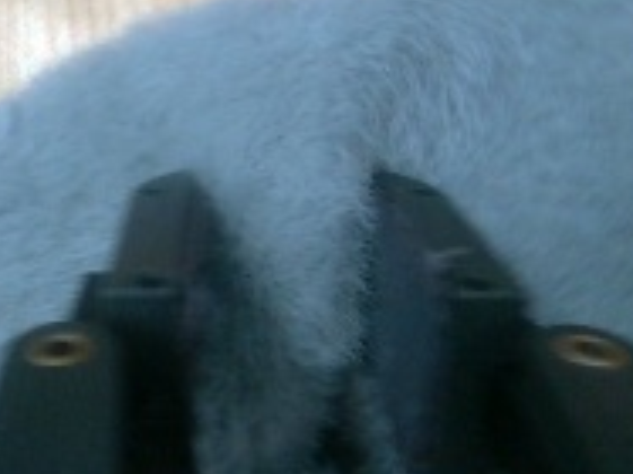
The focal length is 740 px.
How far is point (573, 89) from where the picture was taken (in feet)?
0.352

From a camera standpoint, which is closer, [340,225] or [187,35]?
[340,225]

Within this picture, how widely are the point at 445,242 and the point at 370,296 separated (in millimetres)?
15

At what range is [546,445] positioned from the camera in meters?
0.065

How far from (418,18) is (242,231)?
4.2cm

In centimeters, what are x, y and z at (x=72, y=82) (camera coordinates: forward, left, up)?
(11.7, 4.1, 2.6)

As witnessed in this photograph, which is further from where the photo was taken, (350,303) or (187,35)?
(187,35)

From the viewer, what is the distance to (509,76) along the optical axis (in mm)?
108

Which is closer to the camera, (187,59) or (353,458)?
(353,458)

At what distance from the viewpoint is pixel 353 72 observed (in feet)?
0.340

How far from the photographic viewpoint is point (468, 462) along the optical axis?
3.18 inches

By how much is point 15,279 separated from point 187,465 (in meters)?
0.040

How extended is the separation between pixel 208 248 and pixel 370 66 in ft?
0.115

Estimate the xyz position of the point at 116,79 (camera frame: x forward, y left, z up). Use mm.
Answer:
(116, 33, 26)

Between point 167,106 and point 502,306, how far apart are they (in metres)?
0.060

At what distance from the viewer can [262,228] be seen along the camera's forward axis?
97 mm

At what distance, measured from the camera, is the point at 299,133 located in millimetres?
100

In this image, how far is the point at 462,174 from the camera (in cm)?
10.2

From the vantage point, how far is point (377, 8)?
11.1 cm

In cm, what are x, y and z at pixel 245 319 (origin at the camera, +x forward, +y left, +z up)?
(9.4, 0.9, -1.0)

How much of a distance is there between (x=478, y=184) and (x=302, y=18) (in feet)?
0.121
